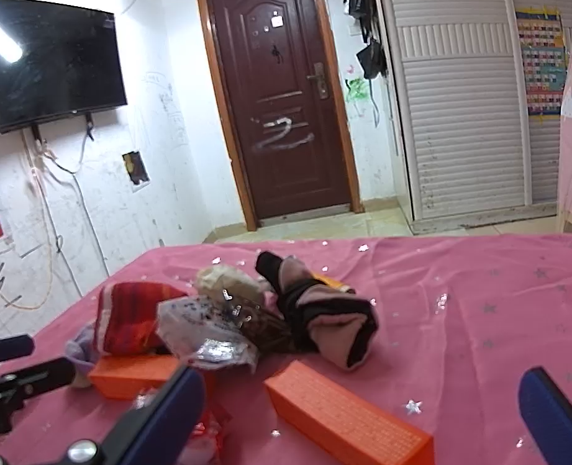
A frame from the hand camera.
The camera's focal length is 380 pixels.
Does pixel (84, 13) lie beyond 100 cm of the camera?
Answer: yep
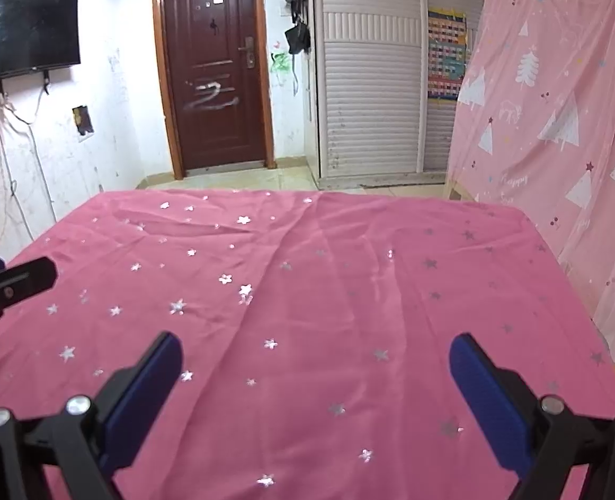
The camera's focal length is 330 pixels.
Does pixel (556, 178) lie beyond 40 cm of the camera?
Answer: yep
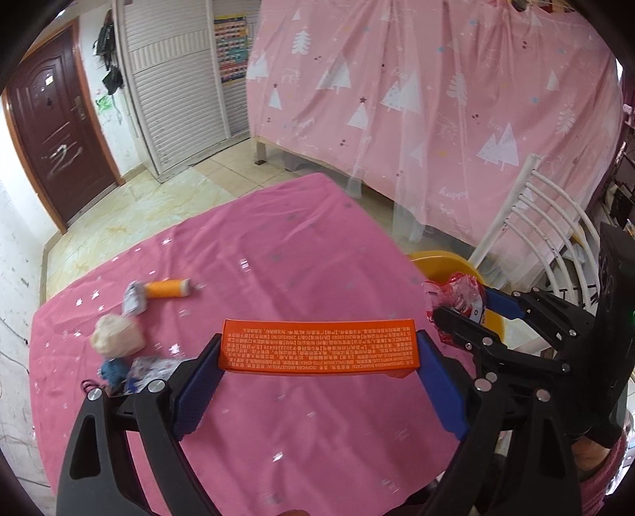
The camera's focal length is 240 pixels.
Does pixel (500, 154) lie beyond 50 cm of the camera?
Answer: yep
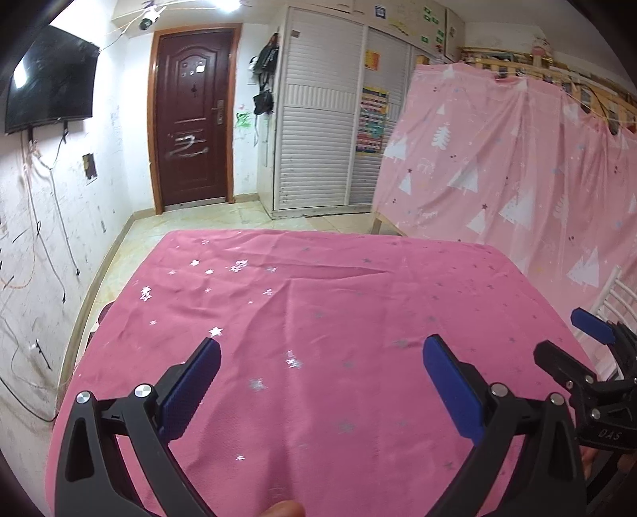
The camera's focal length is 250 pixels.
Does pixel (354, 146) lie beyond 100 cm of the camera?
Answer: yep
